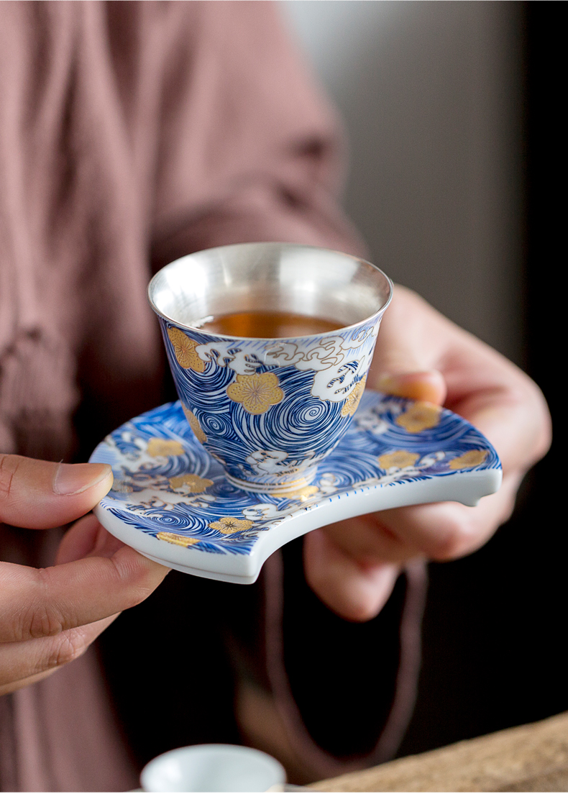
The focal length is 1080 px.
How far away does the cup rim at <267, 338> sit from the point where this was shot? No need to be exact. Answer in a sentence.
I'd estimate 0.30 meters.
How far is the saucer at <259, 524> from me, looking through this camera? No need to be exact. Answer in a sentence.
That's 0.29 meters.
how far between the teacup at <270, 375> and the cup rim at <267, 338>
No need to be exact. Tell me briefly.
Roughly 0.02 meters in a straight line.
